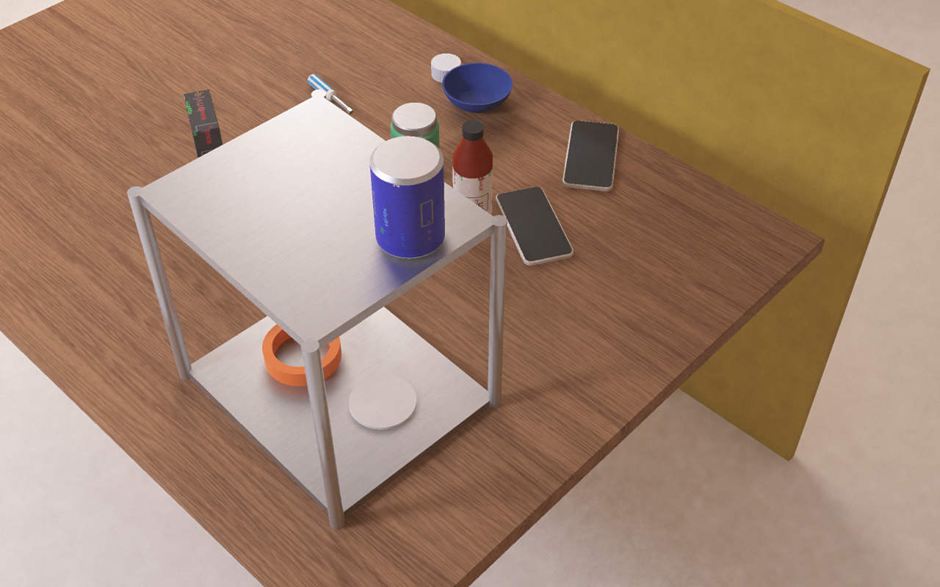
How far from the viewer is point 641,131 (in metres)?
2.053

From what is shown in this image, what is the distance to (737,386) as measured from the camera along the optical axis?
2.250 meters

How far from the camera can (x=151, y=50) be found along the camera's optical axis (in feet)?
6.594

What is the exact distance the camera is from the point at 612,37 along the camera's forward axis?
1.978 m

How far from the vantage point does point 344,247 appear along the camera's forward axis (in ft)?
3.975

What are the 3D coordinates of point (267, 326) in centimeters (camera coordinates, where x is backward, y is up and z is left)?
(-154.5, -4.5, 27.3)

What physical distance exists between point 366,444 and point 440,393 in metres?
0.120

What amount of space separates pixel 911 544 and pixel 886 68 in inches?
38.01

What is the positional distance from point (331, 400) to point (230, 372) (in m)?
0.142

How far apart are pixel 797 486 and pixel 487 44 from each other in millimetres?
1048

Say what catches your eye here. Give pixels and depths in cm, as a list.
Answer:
- bowl [476,86]: 192.8 cm
- can [408,197]: 113.3 cm

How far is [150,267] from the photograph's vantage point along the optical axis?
1348 mm

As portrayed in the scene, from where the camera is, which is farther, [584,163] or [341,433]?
[584,163]

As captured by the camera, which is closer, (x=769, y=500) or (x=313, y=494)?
(x=313, y=494)

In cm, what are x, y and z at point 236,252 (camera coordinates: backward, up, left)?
(-120.7, 4.4, 24.6)

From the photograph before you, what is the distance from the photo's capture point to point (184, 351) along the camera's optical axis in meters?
1.464

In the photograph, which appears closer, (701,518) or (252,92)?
(252,92)

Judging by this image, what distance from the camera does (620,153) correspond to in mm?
1818
